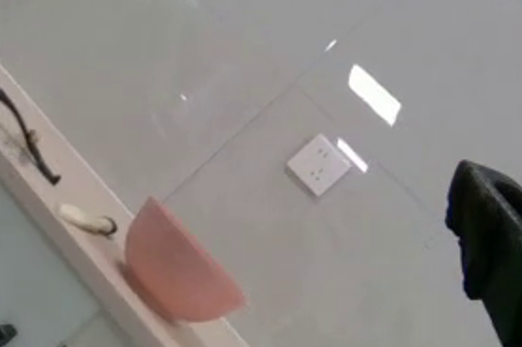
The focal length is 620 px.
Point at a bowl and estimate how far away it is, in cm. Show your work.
Pixel: (179, 280)
Endpoints: (130, 227), (215, 317)
Span in pixels = sqrt((215 - 130)^2 + (317 - 227)^2) = 124 px
True span ≈ 11.9 cm
Distance = focal length * true span / span in pixels = 620 * 11.9 / 124 = 59.5 cm
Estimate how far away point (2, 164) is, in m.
0.566
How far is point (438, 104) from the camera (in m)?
1.094
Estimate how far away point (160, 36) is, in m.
1.230
